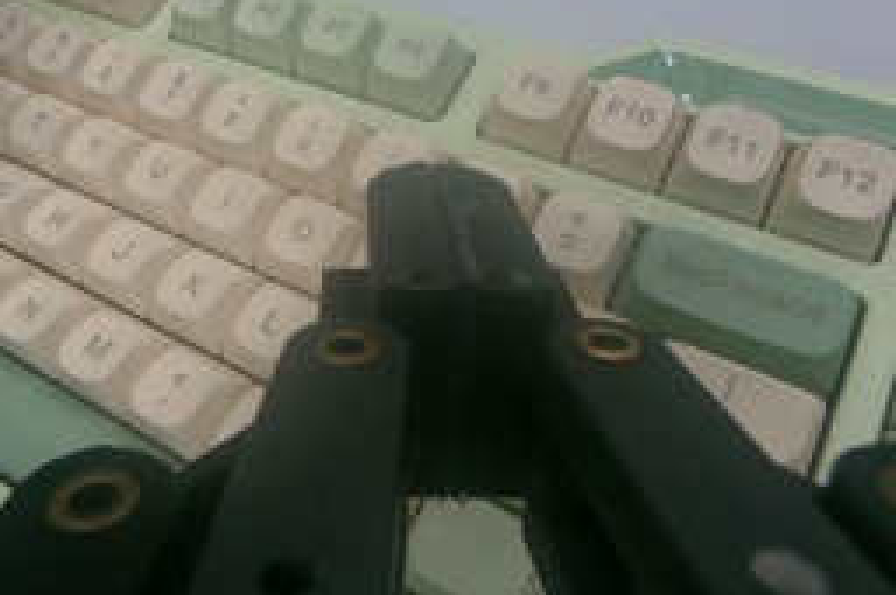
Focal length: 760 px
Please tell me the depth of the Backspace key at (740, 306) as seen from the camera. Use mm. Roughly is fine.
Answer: 123 millimeters
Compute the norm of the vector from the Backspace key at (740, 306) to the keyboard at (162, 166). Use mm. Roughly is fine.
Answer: 115 millimeters
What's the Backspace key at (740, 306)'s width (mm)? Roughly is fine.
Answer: 18 millimeters
